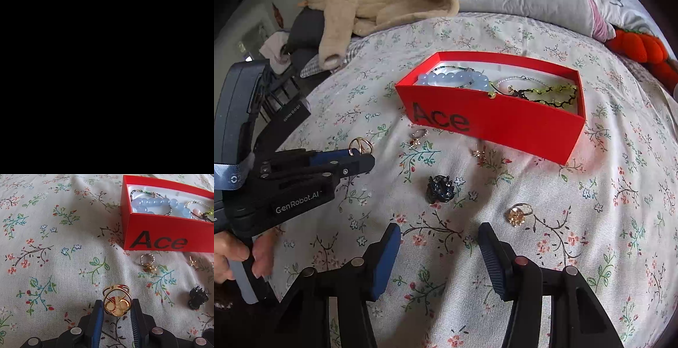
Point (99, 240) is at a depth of 17.2cm.
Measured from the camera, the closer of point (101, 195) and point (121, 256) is point (121, 256).
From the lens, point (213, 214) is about 16.7cm away.
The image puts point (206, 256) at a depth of 16.5cm.
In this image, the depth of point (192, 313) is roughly 12.7cm.
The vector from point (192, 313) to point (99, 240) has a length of 13.8cm.
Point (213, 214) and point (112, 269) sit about 18.0cm from each other.
